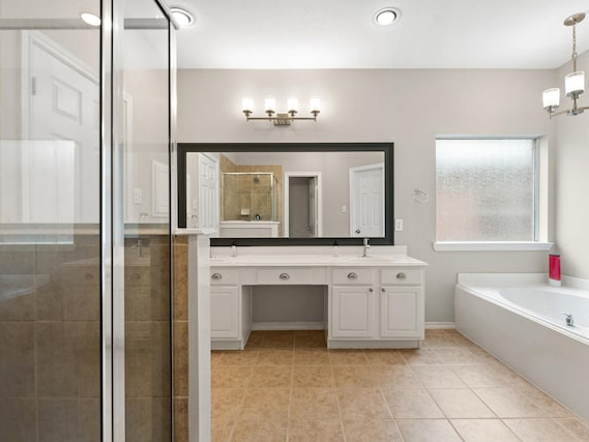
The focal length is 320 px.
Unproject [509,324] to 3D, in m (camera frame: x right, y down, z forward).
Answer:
(1.60, 0.77, 2.32)

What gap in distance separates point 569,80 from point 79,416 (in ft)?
9.77

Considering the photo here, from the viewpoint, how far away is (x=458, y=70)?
307 cm

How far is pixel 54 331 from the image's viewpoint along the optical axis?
854mm

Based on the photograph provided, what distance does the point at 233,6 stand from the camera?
2236mm

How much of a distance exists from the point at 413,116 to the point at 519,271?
73.4 inches

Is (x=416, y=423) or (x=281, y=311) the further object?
(x=281, y=311)

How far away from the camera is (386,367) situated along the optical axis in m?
2.34

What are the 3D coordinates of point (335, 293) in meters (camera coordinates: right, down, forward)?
(0.35, 0.61, 2.65)

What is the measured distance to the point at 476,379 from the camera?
7.04 feet

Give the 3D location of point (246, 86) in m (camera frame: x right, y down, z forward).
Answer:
(-0.47, -1.32, 3.15)

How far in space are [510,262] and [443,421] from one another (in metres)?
2.05

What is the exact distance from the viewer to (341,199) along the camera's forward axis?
3.11 metres

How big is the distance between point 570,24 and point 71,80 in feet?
10.5

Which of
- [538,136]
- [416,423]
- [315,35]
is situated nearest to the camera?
[416,423]

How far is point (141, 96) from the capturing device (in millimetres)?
1111

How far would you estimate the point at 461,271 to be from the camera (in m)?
3.12

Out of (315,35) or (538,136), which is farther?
(538,136)

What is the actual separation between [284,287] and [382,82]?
2.24 m

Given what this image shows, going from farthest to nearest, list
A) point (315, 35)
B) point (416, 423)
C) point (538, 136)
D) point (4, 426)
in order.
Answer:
point (538, 136), point (315, 35), point (416, 423), point (4, 426)

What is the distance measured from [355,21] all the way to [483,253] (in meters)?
2.43

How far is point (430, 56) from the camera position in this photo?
9.30 ft
